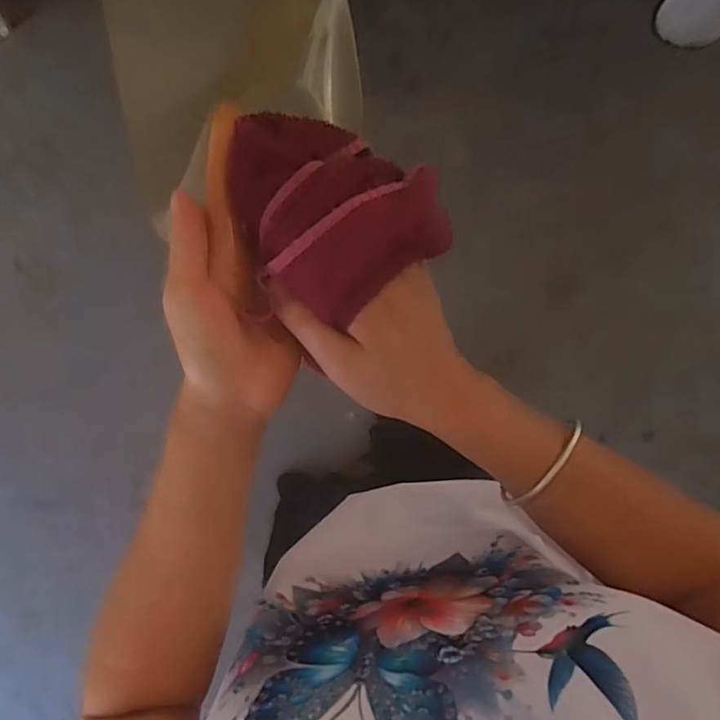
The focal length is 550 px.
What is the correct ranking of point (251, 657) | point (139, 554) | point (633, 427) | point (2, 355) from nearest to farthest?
point (251, 657) < point (139, 554) < point (2, 355) < point (633, 427)

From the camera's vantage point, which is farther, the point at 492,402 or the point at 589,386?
the point at 589,386

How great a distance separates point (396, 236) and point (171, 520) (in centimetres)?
19.9

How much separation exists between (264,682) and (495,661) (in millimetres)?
108

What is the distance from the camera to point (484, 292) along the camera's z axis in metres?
1.49

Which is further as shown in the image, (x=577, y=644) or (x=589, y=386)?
(x=589, y=386)

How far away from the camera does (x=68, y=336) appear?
54.35 inches

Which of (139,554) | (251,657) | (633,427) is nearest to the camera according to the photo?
(251,657)

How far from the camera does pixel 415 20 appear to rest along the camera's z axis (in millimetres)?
1635

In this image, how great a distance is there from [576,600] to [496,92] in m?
1.67

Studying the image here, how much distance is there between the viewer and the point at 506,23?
161.8cm

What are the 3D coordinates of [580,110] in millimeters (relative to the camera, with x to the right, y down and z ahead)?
(563, -630, 1630)

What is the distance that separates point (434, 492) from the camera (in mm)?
414

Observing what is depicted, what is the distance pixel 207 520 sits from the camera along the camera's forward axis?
0.30 m

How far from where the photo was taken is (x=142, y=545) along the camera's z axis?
30.2 cm

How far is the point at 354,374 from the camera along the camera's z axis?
0.31 m

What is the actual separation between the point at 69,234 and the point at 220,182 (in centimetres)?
123.1

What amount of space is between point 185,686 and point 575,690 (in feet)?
0.72

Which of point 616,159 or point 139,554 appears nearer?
point 139,554

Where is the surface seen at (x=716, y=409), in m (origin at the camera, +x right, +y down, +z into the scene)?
(0.874, 0.140, 1.464)

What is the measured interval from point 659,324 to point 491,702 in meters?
1.46

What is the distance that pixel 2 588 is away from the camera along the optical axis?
1.37 meters

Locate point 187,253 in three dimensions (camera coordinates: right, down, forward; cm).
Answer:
(-9.1, -5.2, 29.1)
